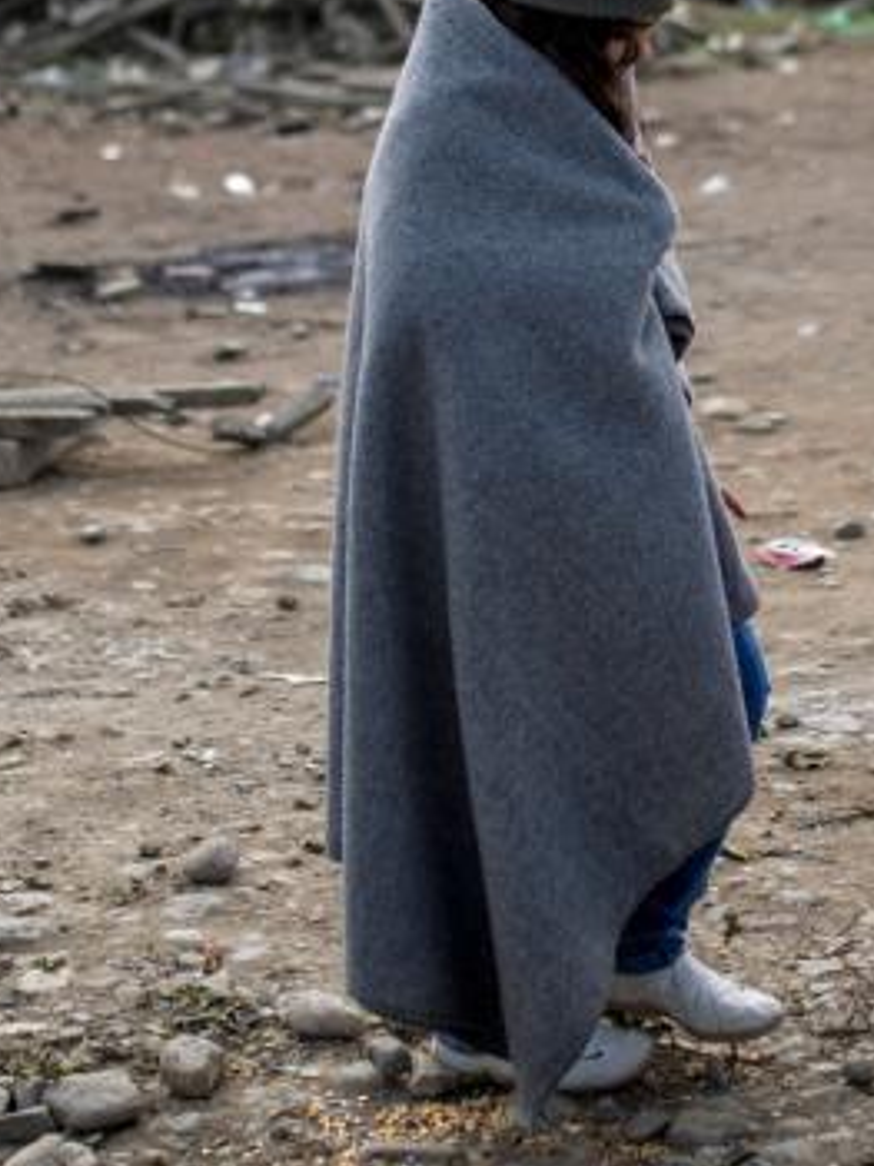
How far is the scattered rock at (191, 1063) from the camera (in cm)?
391.2
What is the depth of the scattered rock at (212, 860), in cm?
468.8
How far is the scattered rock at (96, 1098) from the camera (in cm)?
385.0
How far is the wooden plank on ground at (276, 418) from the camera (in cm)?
791.4
